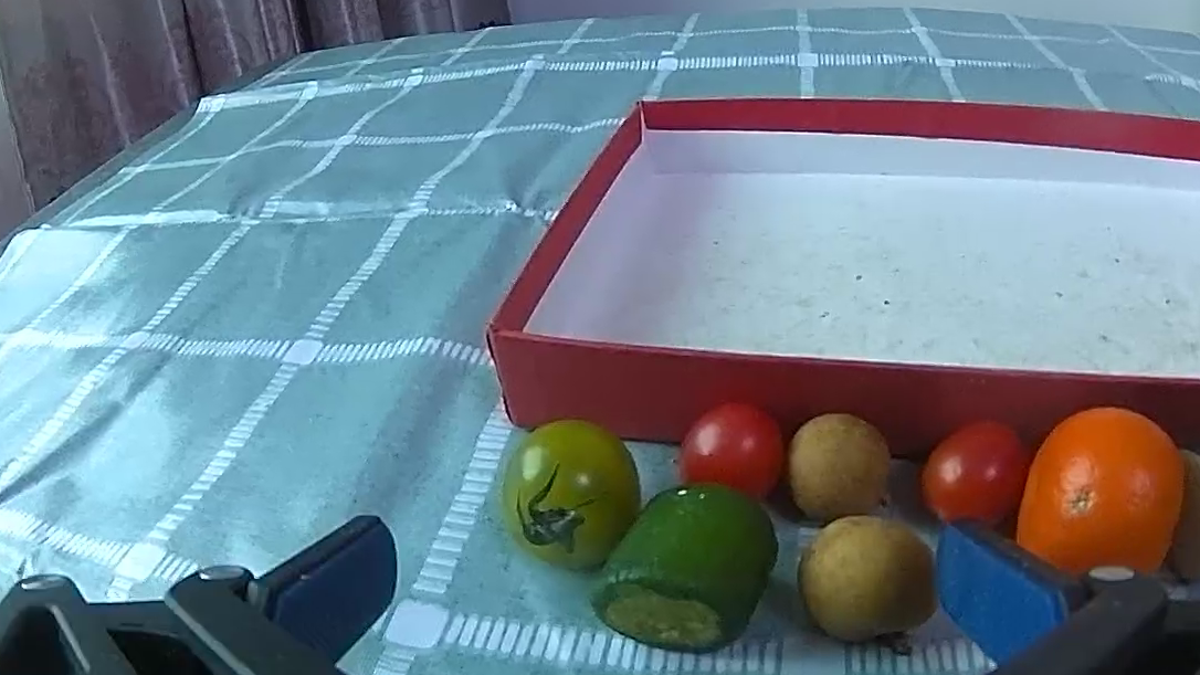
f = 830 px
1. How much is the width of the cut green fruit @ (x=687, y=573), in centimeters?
3.1
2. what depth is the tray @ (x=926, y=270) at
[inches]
11.4
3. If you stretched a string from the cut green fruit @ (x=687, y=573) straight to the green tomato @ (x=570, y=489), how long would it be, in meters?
0.035
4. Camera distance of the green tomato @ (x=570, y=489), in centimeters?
17.8
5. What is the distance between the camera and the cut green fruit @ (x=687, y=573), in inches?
6.2
